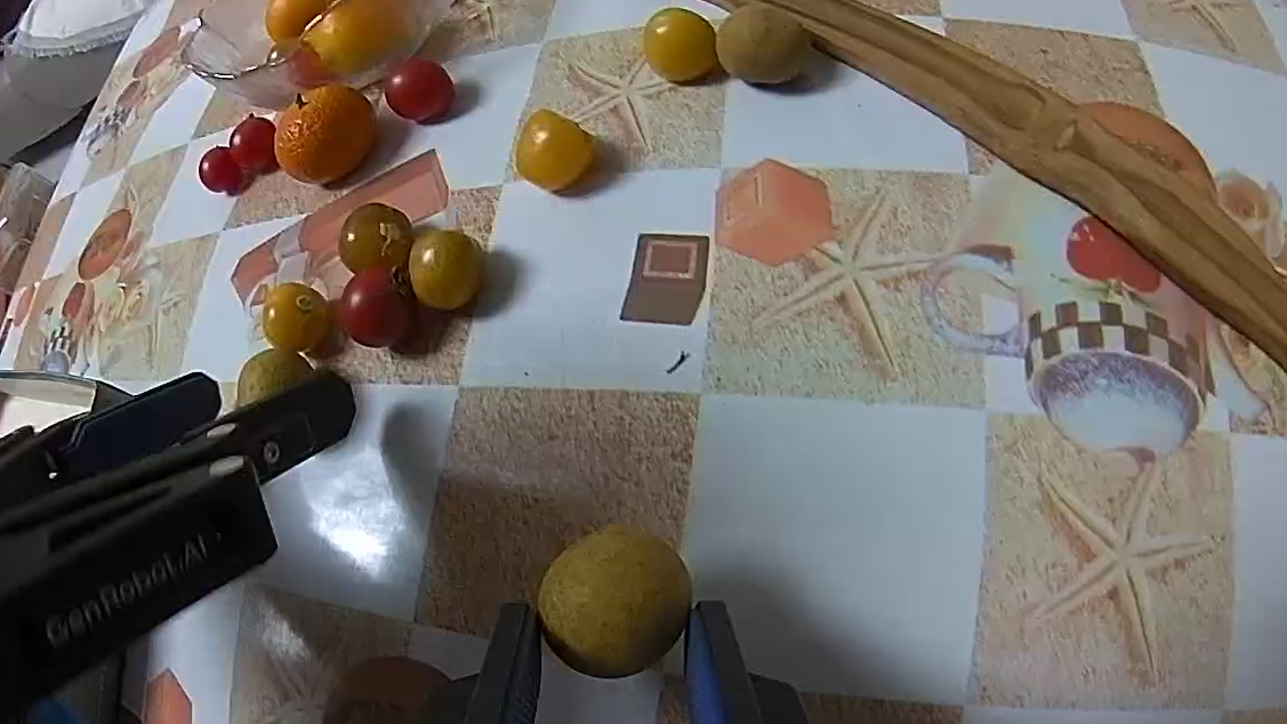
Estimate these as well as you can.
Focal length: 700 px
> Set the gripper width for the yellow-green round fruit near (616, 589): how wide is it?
27 millimeters.
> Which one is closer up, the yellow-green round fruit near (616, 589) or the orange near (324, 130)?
The yellow-green round fruit.
